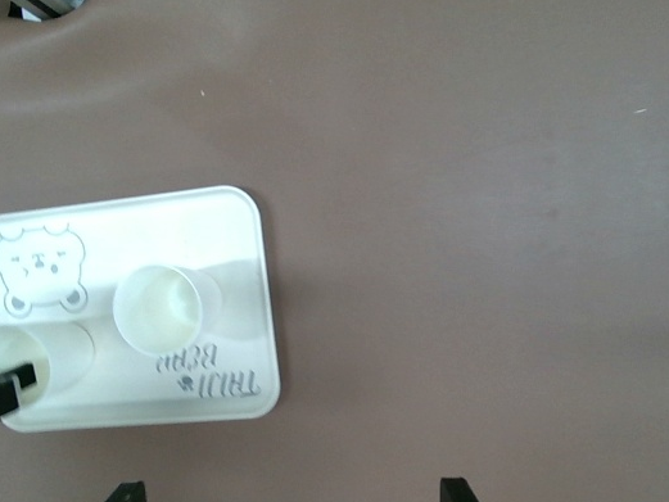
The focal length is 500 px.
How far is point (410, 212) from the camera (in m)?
0.45
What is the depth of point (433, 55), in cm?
42.9
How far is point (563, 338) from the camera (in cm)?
44.4
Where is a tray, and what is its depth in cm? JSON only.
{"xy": [240, 254], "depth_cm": 47.1}
